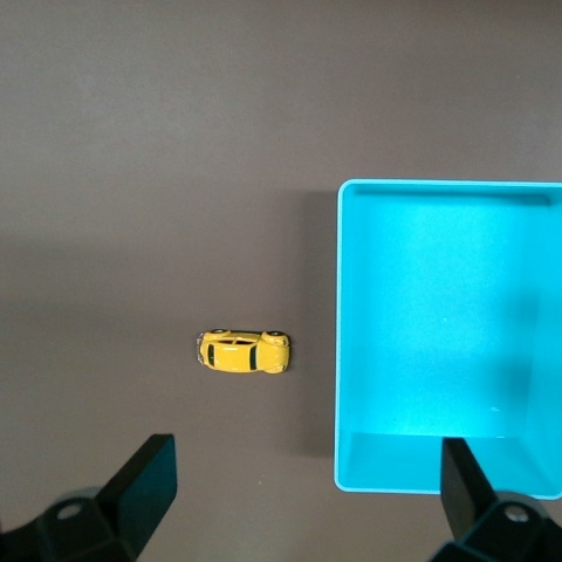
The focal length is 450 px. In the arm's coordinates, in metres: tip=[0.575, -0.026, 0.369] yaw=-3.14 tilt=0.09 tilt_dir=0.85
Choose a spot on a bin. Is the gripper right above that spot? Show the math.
Bin: pixel (468, 316)
Where the gripper would land: (344, 291)
Gap right in the picture ~ 0.142 m
Gap up in the picture ~ -0.048 m
Picture right, in the arm's axes = (cos(yaw), sin(yaw)) = (cos(-3.14), sin(-3.14)) = (-1.000, -0.002)
Picture up, in the arm's axes = (-sin(yaw), cos(yaw)) = (0.002, -1.000)
Move = gap right * picture right + gap up * picture up = 0.142 * (-1.000, -0.002) + (-0.048) * (0.002, -1.000) = (-0.142, 0.048) m
New position = tip + move = (0.575, -0.026) + (-0.142, 0.048) = (0.433, 0.022) m
Distance to move = sqrt((-0.142)**2 + 0.048**2) = 0.150 m
Lined up (within 0.02 m)? 0.150 >= 0.02, so no
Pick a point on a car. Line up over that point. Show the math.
Car: pixel (244, 351)
Where the gripper would land: (344, 291)
Gap right in the picture ~ -0.119 m
Gap up in the picture ~ -0.083 m
Picture right, in the arm's axes = (cos(yaw), sin(yaw)) = (cos(-3.14), sin(-3.14)) = (-1.000, -0.002)
Picture up, in the arm's axes = (-sin(yaw), cos(yaw)) = (0.002, -1.000)
Move = gap right * picture right + gap up * picture up = -0.119 * (-1.000, -0.002) + (-0.083) * (0.002, -1.000) = (0.119, 0.083) m
New position = tip + move = (0.575, -0.026) + (0.119, 0.083) = (0.694, 0.057) m
Distance to move = sqrt(0.119**2 + 0.083**2) = 0.145 m
Lined up to begin with (within 0.02 m)? 0.145 >= 0.02, so no
